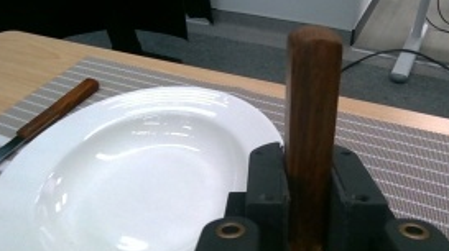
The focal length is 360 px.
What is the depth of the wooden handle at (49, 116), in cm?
37.2
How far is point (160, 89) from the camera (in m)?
0.333
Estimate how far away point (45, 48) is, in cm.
48.4
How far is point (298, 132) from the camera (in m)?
0.081
